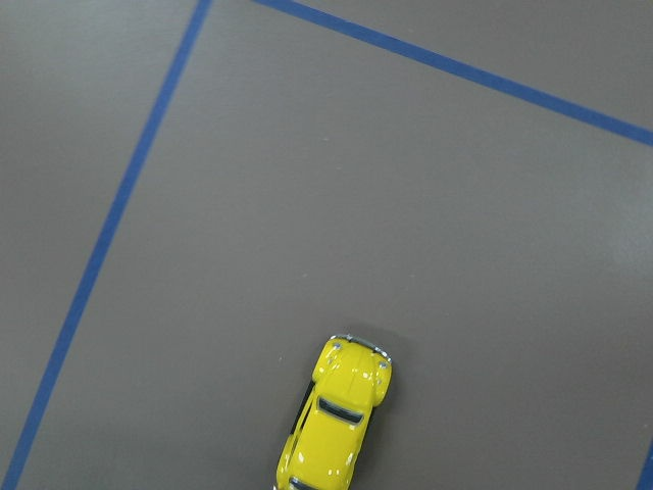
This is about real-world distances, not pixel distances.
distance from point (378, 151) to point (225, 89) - 11.4 cm
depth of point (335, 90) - 32.4 cm
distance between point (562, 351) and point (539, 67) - 19.1 cm
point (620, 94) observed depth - 31.6 cm
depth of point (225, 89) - 32.8 cm
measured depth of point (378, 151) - 32.2 cm
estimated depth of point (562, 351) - 31.2 cm
